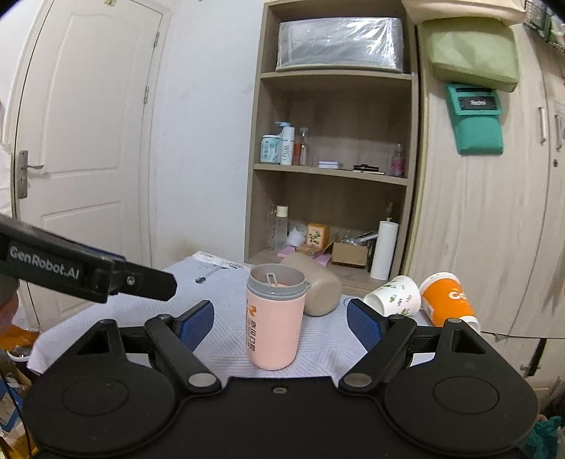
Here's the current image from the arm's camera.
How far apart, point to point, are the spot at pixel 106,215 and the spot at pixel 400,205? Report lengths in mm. It comes to 1377 millimeters.
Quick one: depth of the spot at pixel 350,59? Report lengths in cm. Its depth is about 58.8 centimeters.
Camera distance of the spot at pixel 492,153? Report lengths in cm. Roughly 45.6 centimeters.
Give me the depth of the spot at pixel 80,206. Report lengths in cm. It's roughly 102.1 centimeters from the lens.
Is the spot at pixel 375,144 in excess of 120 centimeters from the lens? No.
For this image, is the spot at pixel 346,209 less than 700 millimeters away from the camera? No.
